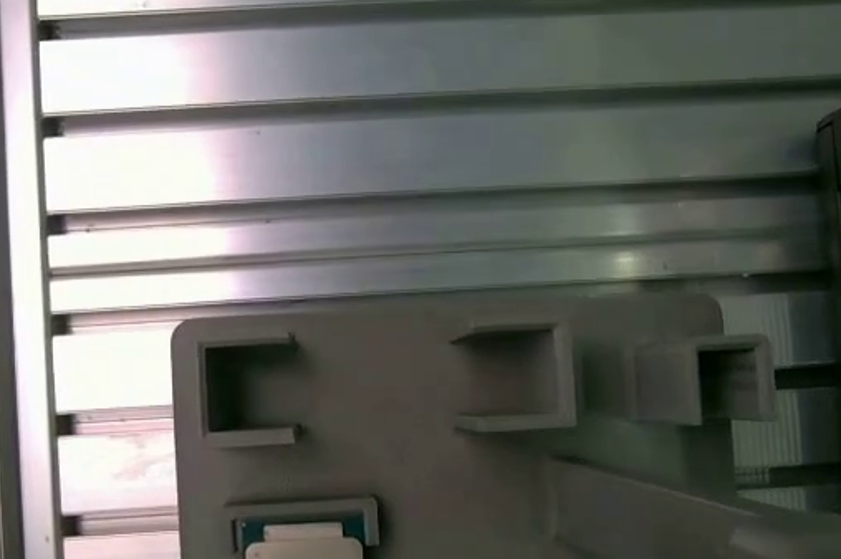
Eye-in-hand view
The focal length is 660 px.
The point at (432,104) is 0.0 cm above the table.
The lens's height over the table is 25.8 cm.
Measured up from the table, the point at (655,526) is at 8.2 cm.
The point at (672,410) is 3.1 cm above the table.
